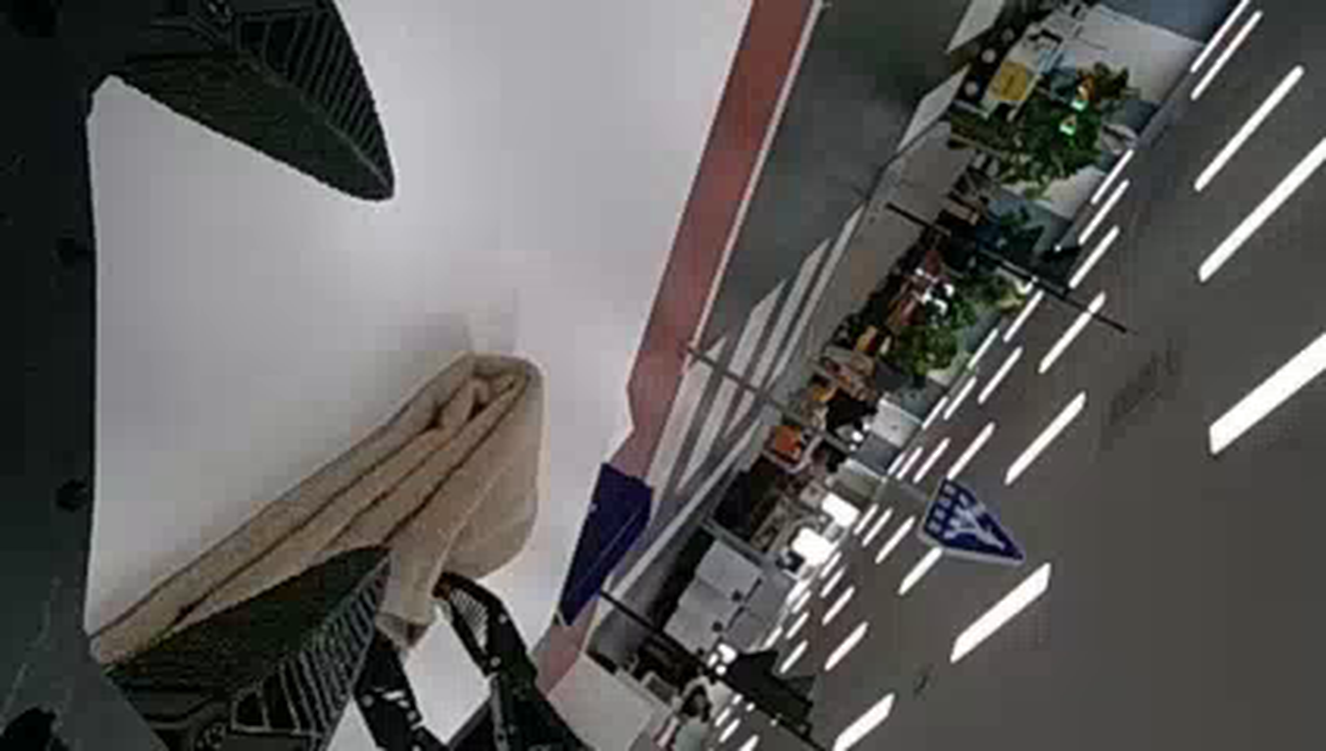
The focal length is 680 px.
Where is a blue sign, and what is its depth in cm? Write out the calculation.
Location: (958, 524)
Edges: (929, 507), (1024, 554)
Size in pixels = √((1024 - 929)² + (554 - 507)²) = 106 px
True size ≈ 50.5 cm
Depth = focal length · true size / size in pixels = 680 · 50.5 / 106 = 324.0 cm
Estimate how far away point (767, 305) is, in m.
5.133
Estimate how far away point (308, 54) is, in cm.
13.7
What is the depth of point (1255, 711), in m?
2.431
